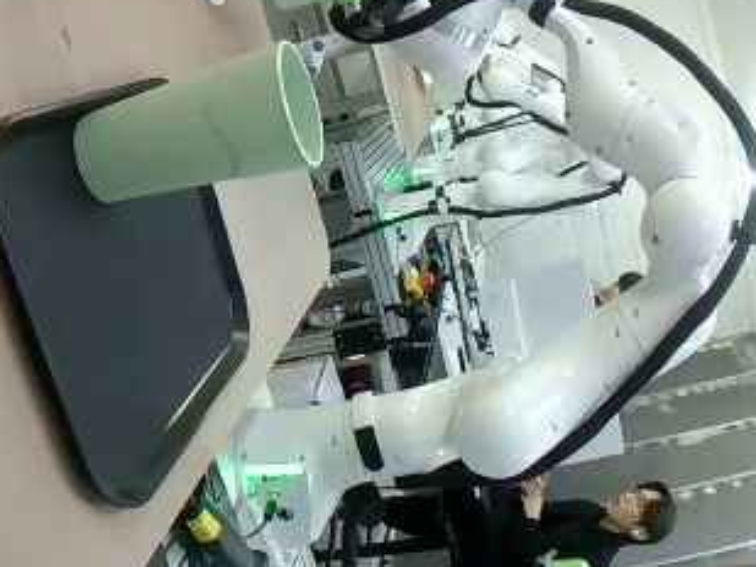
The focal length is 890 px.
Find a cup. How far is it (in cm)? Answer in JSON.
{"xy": [233, 120], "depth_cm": 55.2}
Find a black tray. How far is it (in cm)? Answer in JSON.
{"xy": [128, 296], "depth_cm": 63.3}
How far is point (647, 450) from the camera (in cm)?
476.2
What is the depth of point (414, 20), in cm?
101.9
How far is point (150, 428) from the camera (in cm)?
62.6
